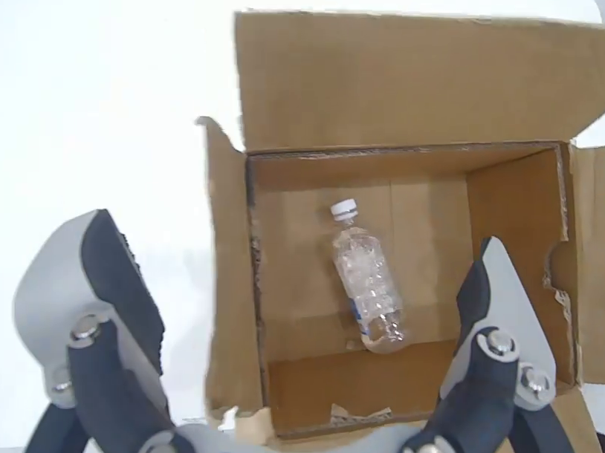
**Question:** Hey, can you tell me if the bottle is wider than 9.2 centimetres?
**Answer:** no

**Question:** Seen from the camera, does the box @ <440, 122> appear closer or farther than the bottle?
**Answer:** closer

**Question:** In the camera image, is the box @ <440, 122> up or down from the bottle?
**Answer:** up

